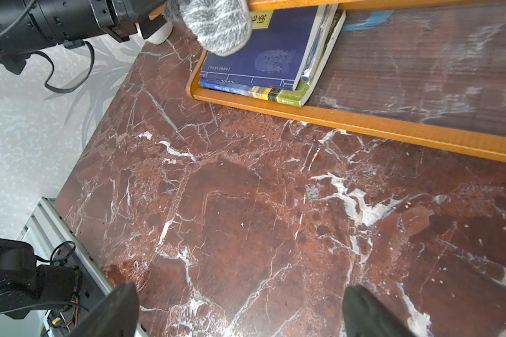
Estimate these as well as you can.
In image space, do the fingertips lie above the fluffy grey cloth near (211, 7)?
no

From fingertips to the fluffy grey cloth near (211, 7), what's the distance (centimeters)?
25.5 centimeters

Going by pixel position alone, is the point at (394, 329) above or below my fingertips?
below

